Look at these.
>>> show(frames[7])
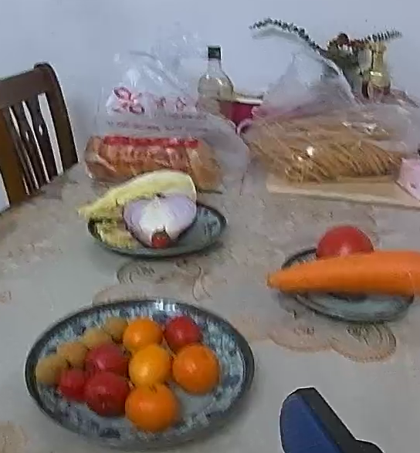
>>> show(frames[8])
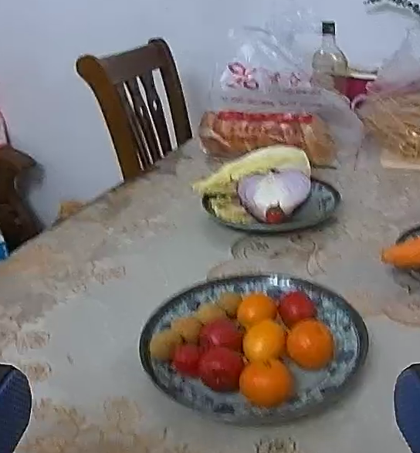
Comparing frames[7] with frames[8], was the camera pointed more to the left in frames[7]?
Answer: no
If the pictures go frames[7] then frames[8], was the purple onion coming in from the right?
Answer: no
